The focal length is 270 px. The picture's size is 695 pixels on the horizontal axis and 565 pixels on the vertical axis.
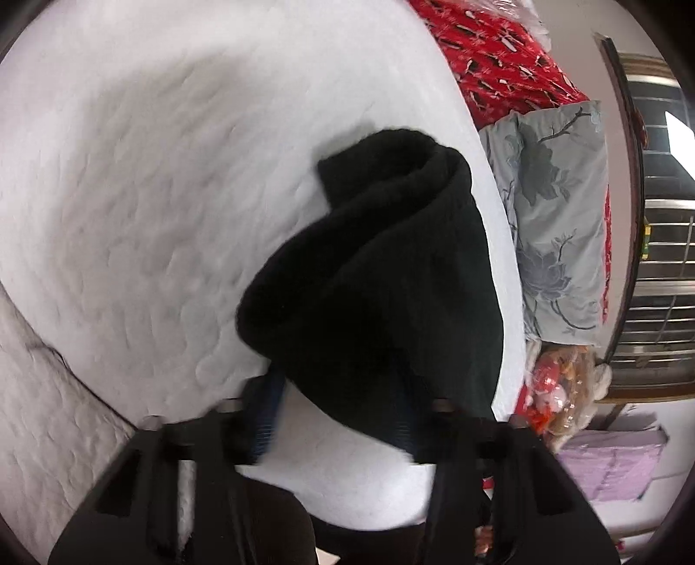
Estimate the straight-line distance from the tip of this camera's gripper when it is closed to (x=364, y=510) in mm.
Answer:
192

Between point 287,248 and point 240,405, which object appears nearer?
point 240,405

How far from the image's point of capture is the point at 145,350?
88 millimetres

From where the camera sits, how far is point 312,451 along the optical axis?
0.138 m

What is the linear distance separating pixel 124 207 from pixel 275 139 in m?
0.067

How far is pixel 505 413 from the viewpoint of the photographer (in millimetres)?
478

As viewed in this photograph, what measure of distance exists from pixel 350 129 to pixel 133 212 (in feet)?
0.368

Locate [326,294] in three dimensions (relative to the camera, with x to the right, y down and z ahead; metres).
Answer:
(-0.003, 0.004, 0.115)

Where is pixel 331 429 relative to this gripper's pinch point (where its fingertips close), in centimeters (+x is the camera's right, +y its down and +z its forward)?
(-0.2, 4.9, 1.1)

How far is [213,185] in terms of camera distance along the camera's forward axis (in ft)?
0.295

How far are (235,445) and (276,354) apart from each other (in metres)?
0.052

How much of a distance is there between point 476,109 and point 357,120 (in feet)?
1.540

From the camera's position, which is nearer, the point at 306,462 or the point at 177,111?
the point at 177,111

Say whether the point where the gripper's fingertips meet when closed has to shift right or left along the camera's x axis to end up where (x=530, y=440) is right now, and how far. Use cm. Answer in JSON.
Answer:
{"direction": "right", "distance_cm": 5.9}

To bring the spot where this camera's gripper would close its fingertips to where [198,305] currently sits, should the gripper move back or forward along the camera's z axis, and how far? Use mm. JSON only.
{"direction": "back", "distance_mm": 34}

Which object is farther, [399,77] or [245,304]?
[399,77]

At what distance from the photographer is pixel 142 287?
0.083 m

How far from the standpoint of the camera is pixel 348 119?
0.125 meters

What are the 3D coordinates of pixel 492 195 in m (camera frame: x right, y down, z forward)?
(0.243, -0.139, 0.346)

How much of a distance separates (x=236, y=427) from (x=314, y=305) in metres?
0.061

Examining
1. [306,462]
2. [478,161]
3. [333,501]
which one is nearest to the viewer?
[306,462]

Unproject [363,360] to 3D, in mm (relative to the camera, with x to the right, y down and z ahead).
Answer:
(14, 36, 127)

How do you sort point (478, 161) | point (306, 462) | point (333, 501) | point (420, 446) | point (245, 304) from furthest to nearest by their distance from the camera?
point (478, 161)
point (333, 501)
point (306, 462)
point (245, 304)
point (420, 446)

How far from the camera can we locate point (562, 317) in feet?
1.615

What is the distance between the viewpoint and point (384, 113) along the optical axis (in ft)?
0.486

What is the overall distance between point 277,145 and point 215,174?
0.029m

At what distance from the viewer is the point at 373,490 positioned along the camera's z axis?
183 mm
